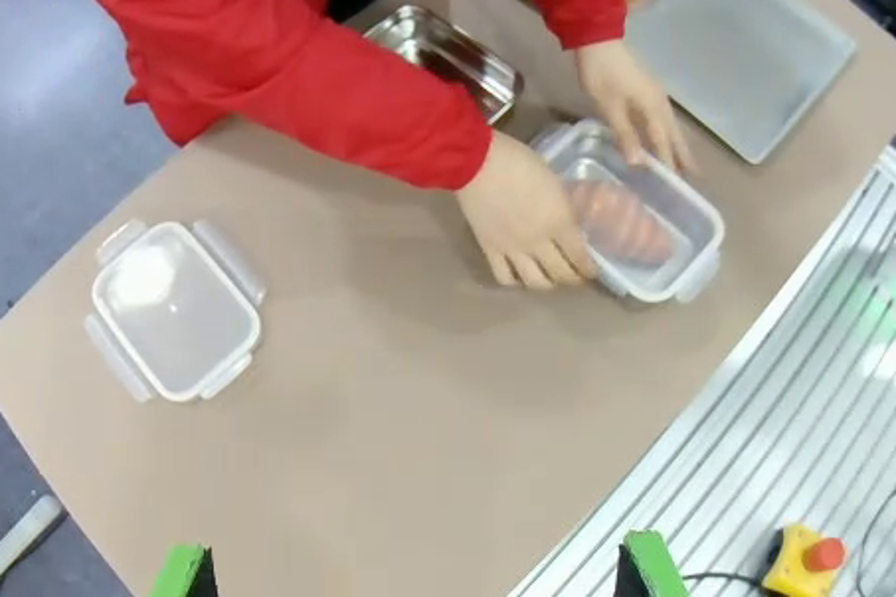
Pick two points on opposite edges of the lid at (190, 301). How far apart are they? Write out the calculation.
Actual size ≈ 13.7 cm
Edge pixels: (128, 354), (226, 271)
Size in pixels = √((226 − 128)² + (354 − 271)²) = 128 px
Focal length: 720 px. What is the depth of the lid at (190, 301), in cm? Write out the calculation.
Depth = focal length × actual size / size in pixels = 720 × 13.7 / 128 = 77.1 cm
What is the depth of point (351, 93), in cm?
54.8
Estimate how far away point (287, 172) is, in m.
0.768
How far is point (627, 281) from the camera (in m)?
0.665
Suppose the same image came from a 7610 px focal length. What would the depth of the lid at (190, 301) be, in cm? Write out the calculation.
Depth = focal length × actual size / size in pixels = 7610 × 13.7 / 128 = 814.5 cm
